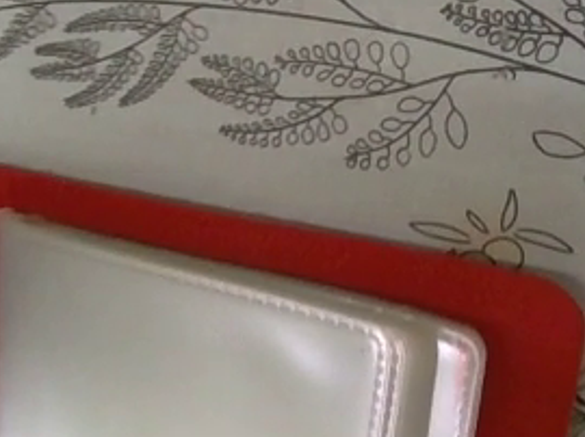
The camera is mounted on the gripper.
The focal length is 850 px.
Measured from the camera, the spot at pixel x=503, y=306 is 107 mm away.
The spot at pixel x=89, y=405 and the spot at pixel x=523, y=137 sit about 72 mm from each other.
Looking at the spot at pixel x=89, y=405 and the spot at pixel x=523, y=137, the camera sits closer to the spot at pixel x=523, y=137.
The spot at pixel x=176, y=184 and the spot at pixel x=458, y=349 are 45 mm apart.
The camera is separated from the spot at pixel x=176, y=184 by 122 mm.
